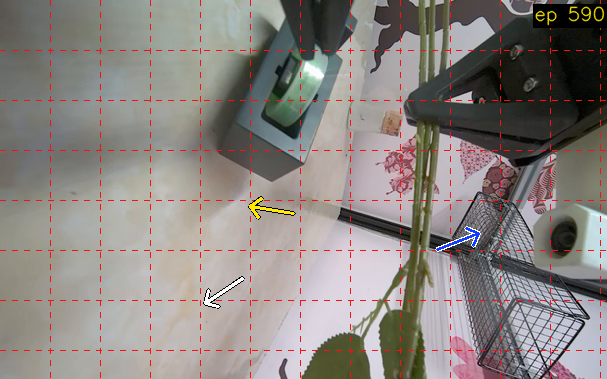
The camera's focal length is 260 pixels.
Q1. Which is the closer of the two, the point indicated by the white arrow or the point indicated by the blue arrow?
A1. Should be the point indicated by the white arrow.

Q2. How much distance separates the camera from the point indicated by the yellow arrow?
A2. I'd say 25.8 centimetres.

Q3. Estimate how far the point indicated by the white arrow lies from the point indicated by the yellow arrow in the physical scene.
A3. They're about 8.7 centimetres apart.

